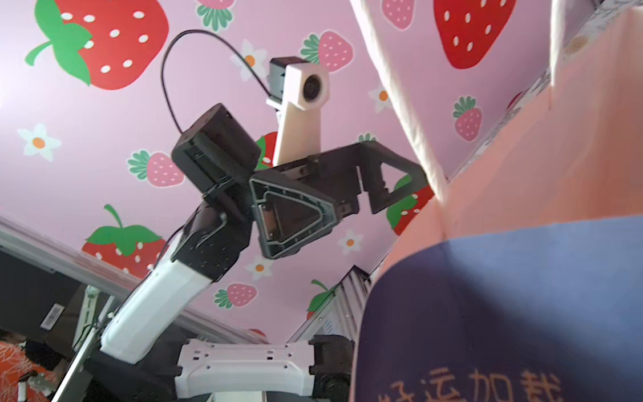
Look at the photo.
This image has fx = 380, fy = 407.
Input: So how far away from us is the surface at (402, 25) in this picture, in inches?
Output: I'd estimate 28.1in.
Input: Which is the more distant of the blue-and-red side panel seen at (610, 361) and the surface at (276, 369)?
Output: The more distant is the surface at (276, 369).
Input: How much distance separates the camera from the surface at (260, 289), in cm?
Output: 89.6cm.
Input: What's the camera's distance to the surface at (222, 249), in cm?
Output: Its depth is about 41.1cm.
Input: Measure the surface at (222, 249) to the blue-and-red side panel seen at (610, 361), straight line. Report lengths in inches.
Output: About 14.8in.
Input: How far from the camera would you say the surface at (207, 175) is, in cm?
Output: About 38.8cm from the camera.
